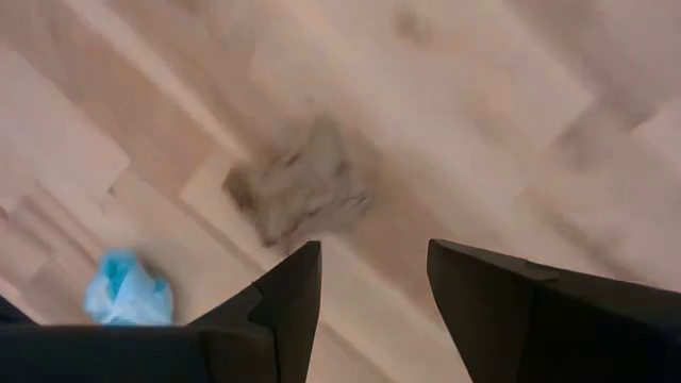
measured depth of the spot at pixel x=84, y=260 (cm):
22.9
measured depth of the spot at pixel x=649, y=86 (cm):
20.1
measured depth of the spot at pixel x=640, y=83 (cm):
20.1
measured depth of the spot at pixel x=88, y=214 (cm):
22.4
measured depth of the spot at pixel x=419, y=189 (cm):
21.5
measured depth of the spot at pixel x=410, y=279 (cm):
22.6
